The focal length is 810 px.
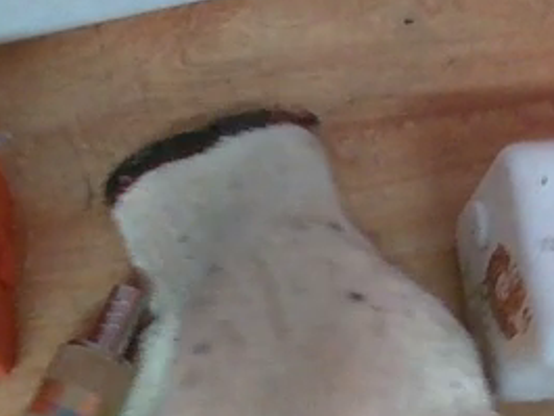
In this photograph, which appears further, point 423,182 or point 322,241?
point 423,182

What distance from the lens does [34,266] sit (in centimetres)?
23.7

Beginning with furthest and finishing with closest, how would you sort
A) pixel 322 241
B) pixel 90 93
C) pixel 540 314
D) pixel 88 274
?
pixel 90 93 > pixel 88 274 > pixel 322 241 > pixel 540 314

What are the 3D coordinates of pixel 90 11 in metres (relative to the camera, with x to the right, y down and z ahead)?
(-0.059, -0.062, 0.259)

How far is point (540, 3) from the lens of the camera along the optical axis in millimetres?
284

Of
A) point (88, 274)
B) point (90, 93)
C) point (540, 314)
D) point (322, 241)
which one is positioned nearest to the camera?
point (540, 314)

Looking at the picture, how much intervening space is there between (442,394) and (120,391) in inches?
3.21

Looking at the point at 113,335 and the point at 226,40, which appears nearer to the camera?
the point at 113,335

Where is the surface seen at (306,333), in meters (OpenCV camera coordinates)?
(0.007, 0.030, 0.196)

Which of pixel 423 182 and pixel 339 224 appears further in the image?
pixel 423 182

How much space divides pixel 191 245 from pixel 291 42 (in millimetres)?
84

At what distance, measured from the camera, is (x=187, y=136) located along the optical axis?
0.24 meters

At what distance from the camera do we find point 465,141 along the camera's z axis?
26.1cm

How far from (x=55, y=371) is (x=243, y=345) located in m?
0.05

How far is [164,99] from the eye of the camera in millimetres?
262

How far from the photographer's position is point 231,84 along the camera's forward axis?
0.27 meters

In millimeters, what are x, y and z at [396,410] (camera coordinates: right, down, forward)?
(27, 46, 185)

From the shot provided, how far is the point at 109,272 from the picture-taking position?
0.24m

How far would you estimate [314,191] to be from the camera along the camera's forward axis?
0.746 ft

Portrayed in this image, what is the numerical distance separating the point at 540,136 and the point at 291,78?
0.274ft

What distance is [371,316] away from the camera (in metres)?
0.19

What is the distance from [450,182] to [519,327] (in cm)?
7.2

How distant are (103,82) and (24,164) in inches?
1.45
